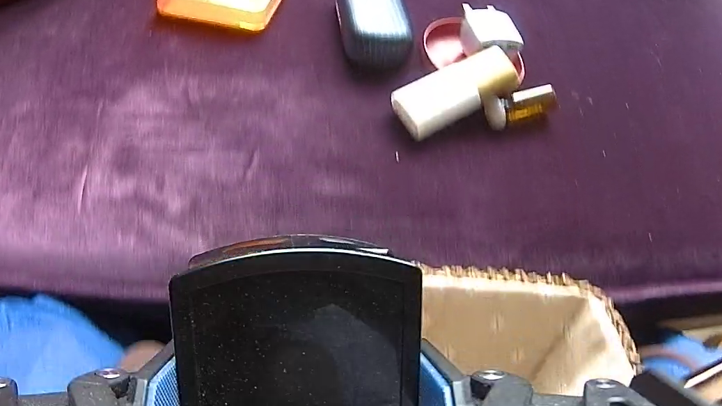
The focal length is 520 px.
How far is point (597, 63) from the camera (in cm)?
37.2
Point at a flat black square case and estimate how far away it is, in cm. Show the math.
Location: (295, 359)
Endpoints: (176, 365), (420, 344)
Size in the image = sqrt((420 - 176)^2 + (365 - 344)^2) = 245 px
Actual size: about 5.8 cm
Depth = focal length * actual size / size in the image = 520 * 5.8 / 245 = 12.3 cm
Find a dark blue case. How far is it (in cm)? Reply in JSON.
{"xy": [374, 19], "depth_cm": 32.3}
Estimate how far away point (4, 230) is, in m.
0.261
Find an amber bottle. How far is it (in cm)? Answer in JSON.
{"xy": [527, 105], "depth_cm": 31.3}
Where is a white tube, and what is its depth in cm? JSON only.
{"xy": [452, 91], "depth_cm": 29.9}
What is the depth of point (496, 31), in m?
0.315
